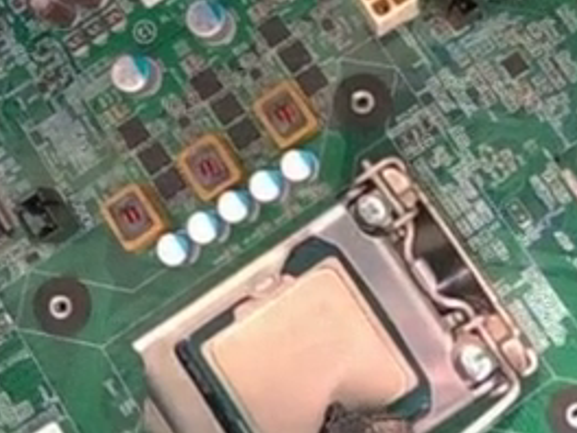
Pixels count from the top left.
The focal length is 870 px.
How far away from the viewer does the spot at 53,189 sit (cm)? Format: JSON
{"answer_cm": 18}
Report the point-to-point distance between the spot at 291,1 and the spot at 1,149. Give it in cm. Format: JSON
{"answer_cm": 7}
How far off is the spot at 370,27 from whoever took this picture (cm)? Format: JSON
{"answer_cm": 18}
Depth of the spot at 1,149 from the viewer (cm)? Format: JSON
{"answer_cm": 19}
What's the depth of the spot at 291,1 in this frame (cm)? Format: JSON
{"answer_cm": 18}
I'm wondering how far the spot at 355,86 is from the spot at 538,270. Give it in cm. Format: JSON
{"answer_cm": 5}
